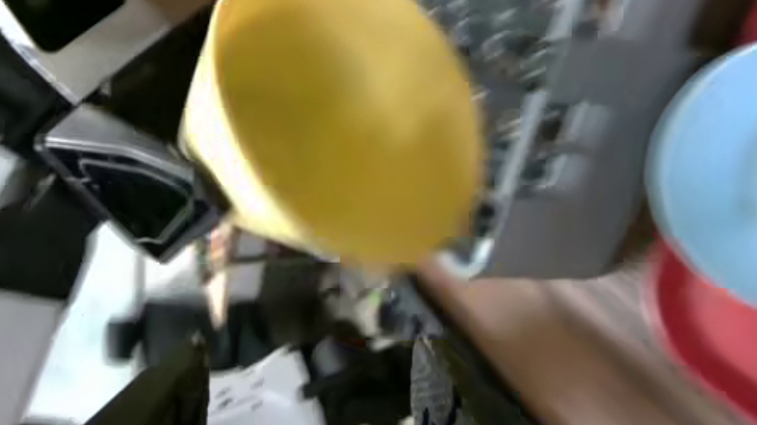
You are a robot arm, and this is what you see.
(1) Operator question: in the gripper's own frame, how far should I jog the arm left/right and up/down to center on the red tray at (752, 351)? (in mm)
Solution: 232 mm right and 131 mm down
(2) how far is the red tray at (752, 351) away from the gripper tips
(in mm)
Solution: 299 mm
